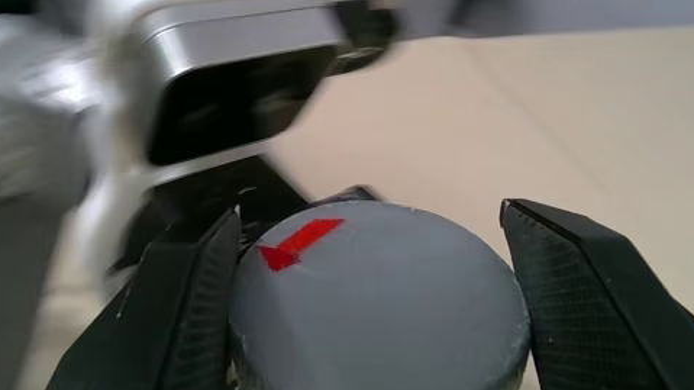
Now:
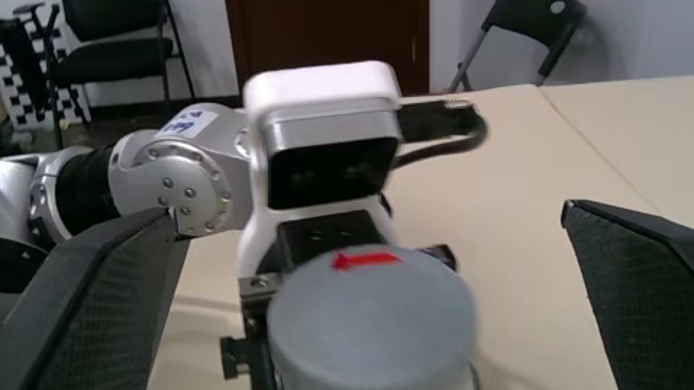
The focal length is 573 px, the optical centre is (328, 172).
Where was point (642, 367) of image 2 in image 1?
on the gripper
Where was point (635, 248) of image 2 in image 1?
on the gripper
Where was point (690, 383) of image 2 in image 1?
on the gripper
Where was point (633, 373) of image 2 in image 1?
on the gripper
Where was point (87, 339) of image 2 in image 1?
on the gripper
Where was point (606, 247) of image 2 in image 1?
on the gripper
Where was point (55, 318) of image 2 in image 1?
on the gripper
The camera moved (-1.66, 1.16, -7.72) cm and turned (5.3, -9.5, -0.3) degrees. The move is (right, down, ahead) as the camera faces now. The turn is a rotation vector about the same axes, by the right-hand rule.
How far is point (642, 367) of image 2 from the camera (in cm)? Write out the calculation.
Same point in image 1: it moves with the camera, so can't triangulate
Estimated depth: about 7.9 cm
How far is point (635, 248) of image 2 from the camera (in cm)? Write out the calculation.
Same point in image 1: it moves with the camera, so can't triangulate
Estimated depth: about 8.0 cm
